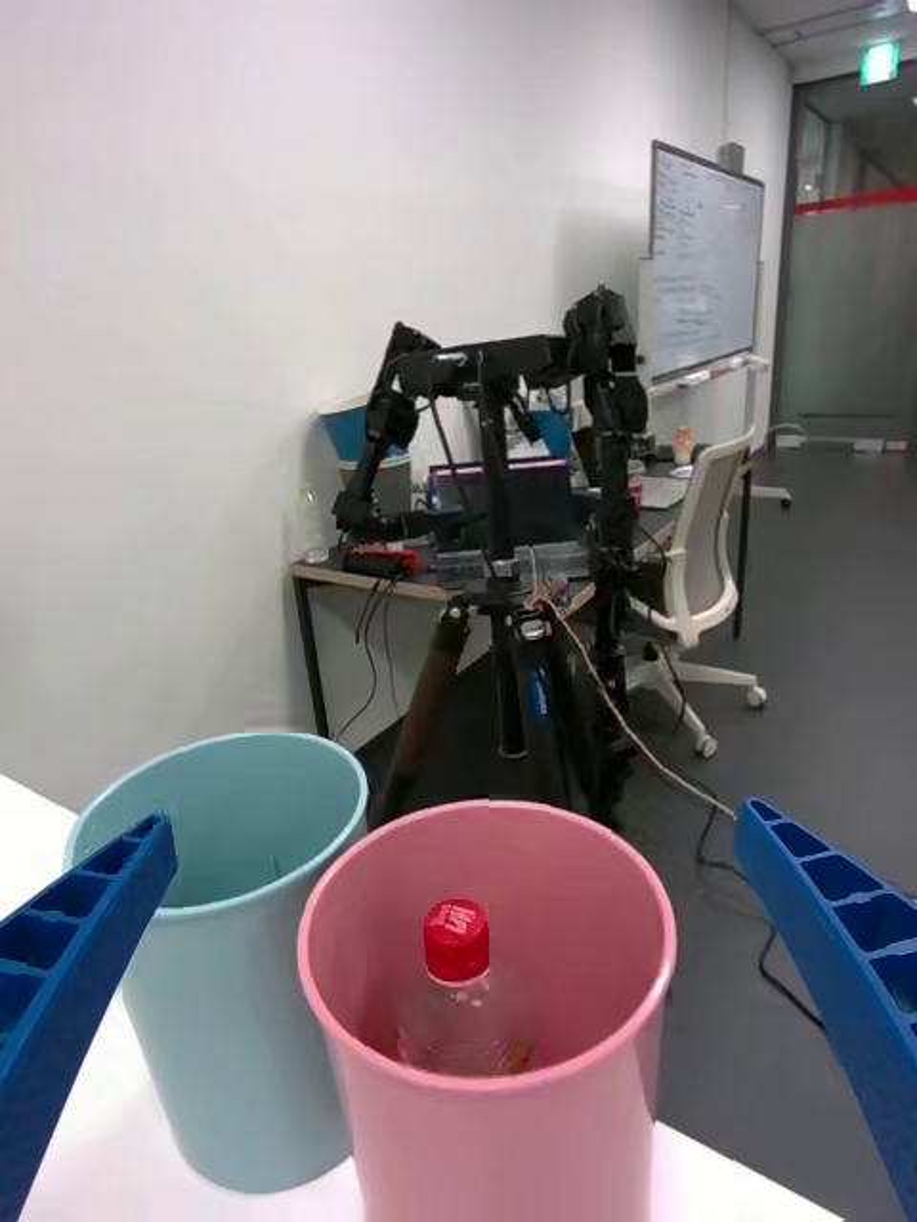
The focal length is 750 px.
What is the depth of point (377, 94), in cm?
199.3
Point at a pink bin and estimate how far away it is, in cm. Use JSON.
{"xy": [486, 1096], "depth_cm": 25.7}
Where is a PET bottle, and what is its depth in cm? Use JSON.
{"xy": [453, 1003], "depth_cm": 34.3}
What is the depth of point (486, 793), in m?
2.188
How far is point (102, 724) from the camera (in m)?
1.627
